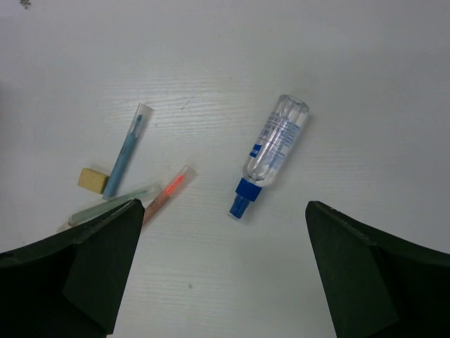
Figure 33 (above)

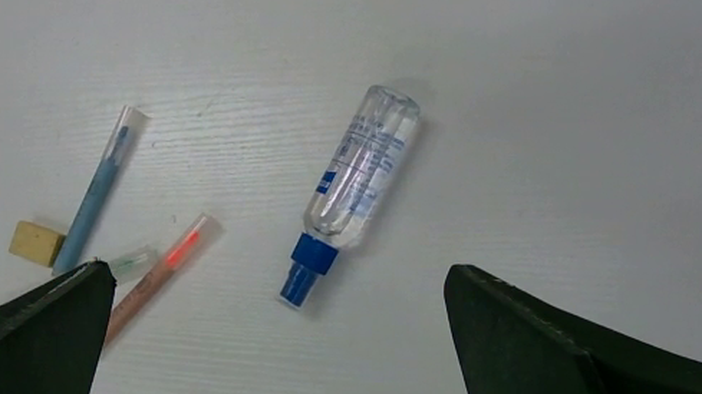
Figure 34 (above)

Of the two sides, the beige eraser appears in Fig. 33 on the left.
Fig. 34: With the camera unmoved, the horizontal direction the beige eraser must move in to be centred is right.
